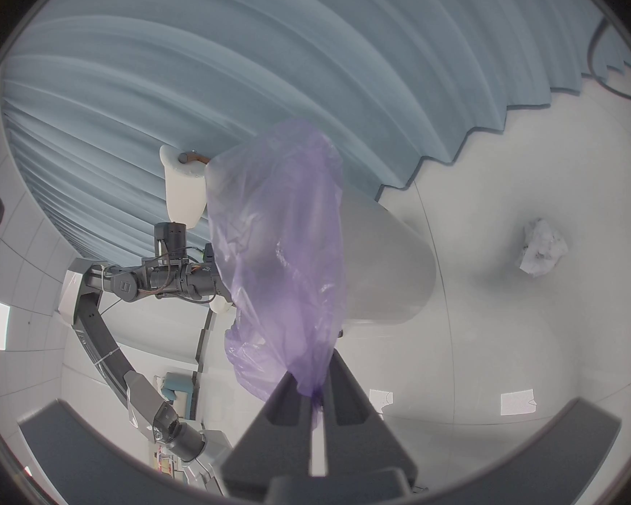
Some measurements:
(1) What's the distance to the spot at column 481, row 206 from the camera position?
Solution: Looks like 403 mm.
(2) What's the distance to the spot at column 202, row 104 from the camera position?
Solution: Looks like 414 mm.
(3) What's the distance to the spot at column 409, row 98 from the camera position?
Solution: Looks like 382 mm.
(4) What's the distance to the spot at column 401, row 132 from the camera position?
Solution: Looks like 518 mm.
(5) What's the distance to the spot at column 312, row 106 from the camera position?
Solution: Looks like 429 mm.
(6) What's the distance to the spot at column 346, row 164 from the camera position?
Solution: Looks like 654 mm.
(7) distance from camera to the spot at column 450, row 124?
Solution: Its depth is about 421 mm.
